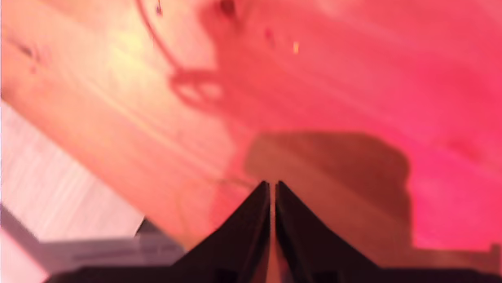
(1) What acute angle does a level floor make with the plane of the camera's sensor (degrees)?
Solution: 21
